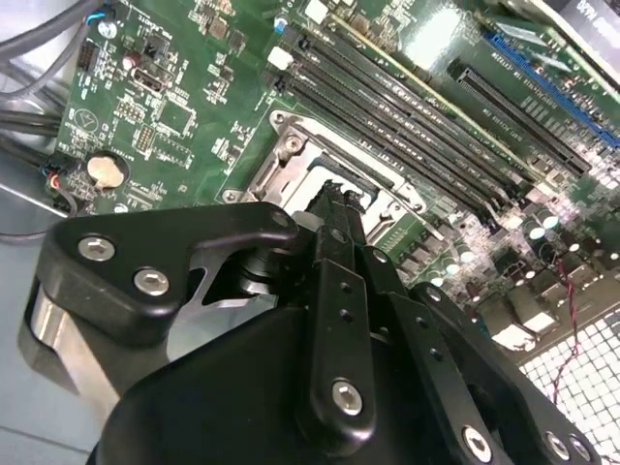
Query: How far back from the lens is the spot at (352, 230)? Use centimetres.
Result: 14 centimetres
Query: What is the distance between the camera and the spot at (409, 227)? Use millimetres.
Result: 231 millimetres
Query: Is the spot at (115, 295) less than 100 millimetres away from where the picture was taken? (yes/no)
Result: Yes
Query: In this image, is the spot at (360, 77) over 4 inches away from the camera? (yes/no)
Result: Yes
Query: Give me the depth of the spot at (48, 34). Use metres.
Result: 0.14 metres
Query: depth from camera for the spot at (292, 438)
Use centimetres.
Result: 6 centimetres
